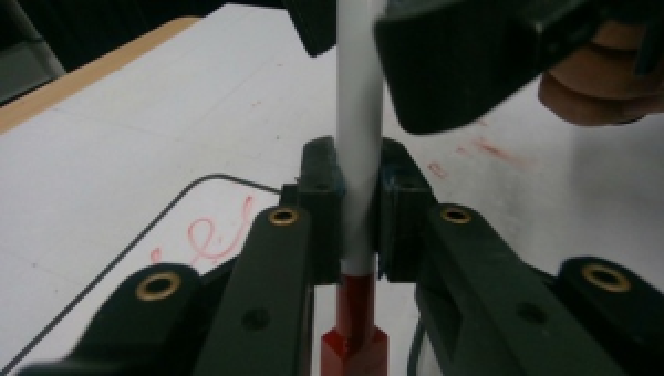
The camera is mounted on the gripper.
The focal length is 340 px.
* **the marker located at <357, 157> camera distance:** 8.0 cm.
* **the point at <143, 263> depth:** 18.0 cm.
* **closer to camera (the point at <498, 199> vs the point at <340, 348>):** The point at <340, 348>.
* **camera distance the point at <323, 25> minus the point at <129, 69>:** -26.8 cm.
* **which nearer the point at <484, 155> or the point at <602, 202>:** The point at <602, 202>.
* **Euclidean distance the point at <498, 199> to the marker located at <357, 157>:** 15.5 cm.
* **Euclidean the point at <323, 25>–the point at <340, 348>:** 8.8 cm.
